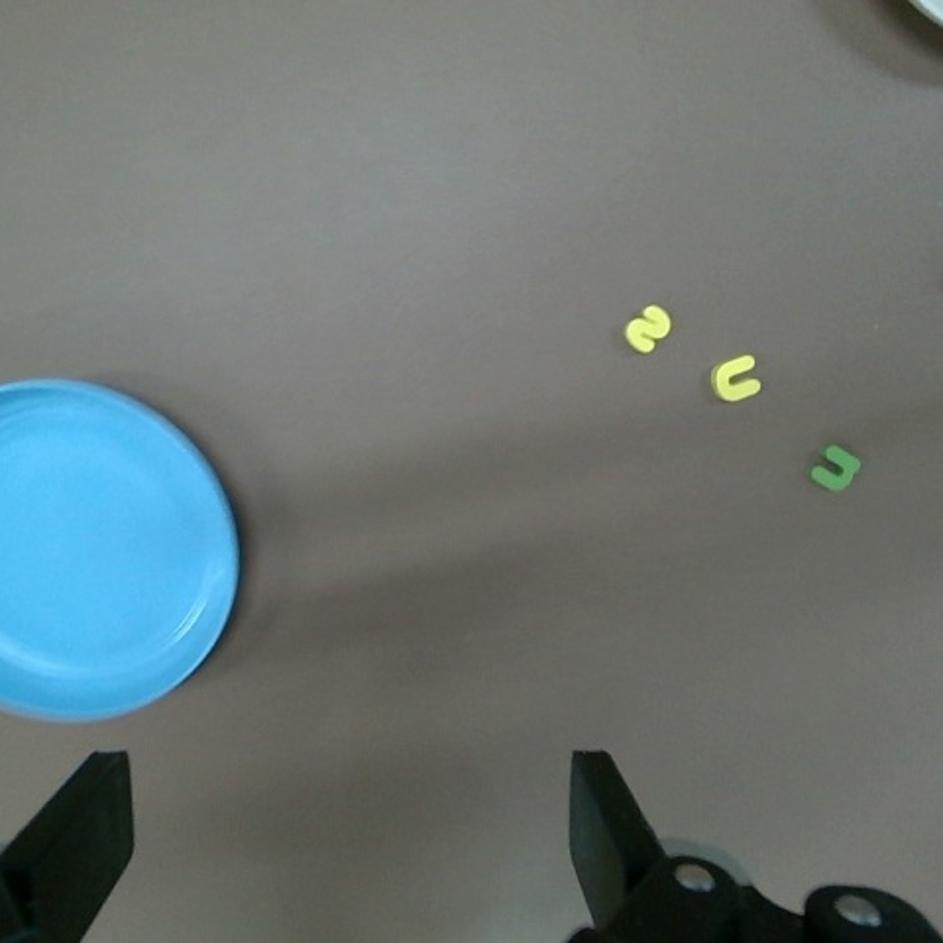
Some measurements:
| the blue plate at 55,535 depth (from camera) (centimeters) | 44.0 |
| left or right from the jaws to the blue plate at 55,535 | left |
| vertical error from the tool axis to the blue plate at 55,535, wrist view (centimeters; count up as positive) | +0.6 |
